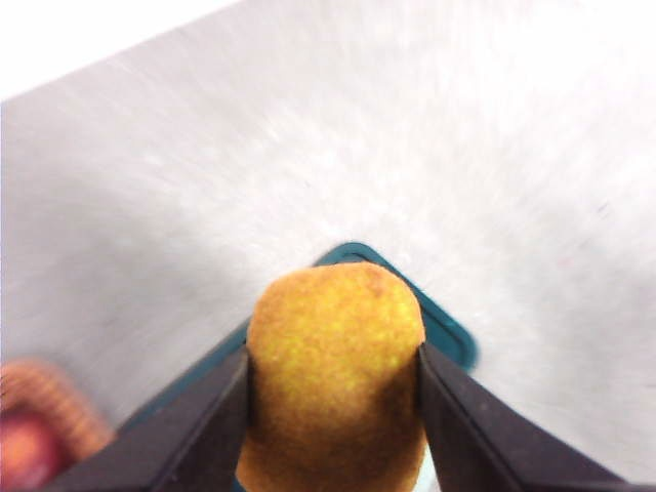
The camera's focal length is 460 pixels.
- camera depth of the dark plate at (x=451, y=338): 0.407 meters
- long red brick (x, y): No long red brick in this image
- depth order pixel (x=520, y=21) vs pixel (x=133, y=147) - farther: Pixel (x=520, y=21)
